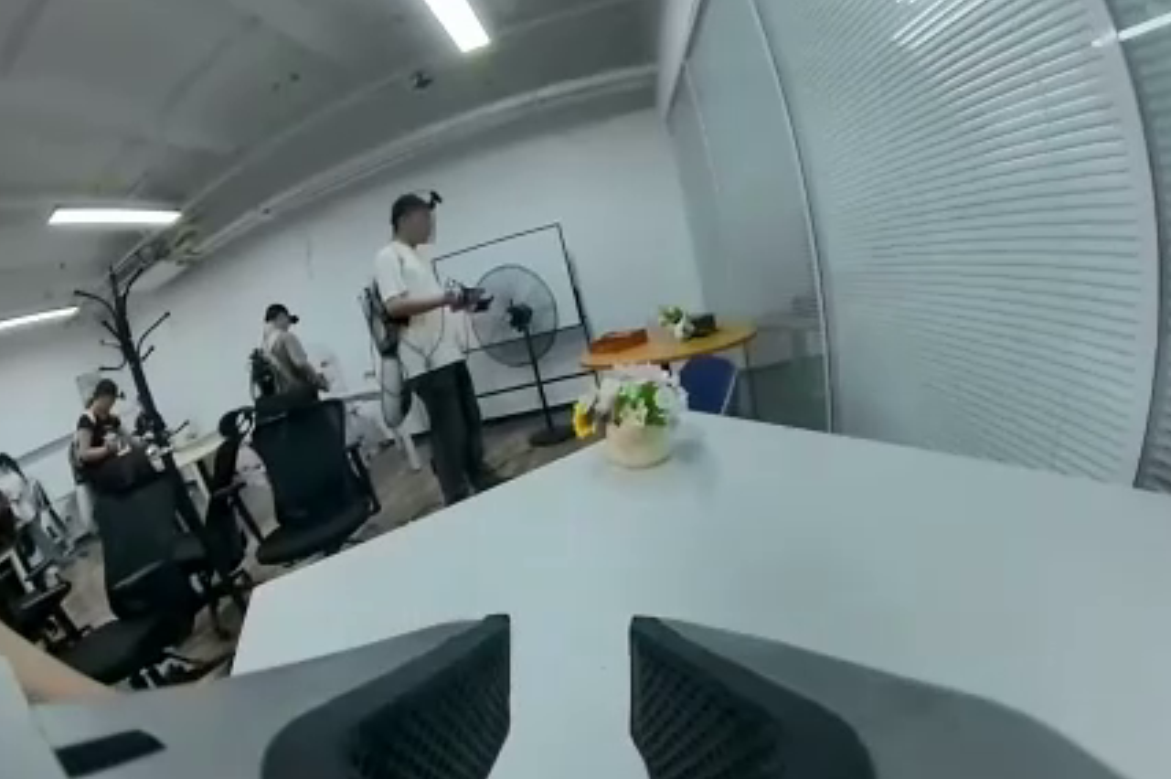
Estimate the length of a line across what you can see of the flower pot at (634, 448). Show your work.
Real size ~ 12.6 cm
Edge pixels: (601, 447), (670, 447)
Size in the image = 670 - 601 = 69 px
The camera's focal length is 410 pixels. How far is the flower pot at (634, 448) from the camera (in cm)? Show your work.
Depth = focal length * real size / size in the image = 410 * 12.6 / 69 = 74.9 cm
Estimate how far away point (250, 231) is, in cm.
413.1
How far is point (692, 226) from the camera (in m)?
3.359
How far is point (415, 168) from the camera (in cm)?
371.2
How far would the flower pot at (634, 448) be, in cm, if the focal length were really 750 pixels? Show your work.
Depth = focal length * real size / size in the image = 750 * 12.6 / 69 = 137.0 cm
